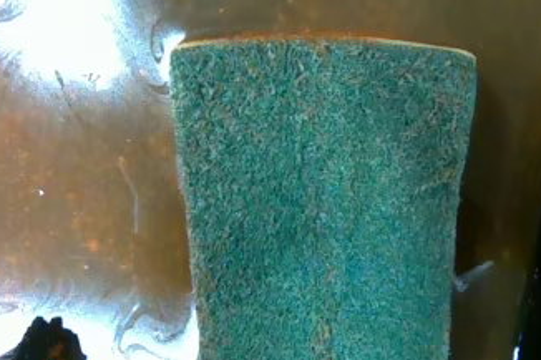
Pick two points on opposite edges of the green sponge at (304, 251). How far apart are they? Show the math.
Physical span ~ 4.8 cm
Endpoints: (190, 251), (453, 251)
Span in the image = 453 - 190 = 263 px
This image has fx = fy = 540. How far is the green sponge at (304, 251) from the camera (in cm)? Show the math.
Depth = focal length * physical span / span in the image = 540 * 4.8 / 263 = 9.9 cm
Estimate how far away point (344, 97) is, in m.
0.091
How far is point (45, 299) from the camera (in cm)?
12.1
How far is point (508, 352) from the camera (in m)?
0.135
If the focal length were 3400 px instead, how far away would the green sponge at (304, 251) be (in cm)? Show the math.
Depth = focal length * physical span / span in the image = 3400 * 4.8 / 263 = 62.1 cm
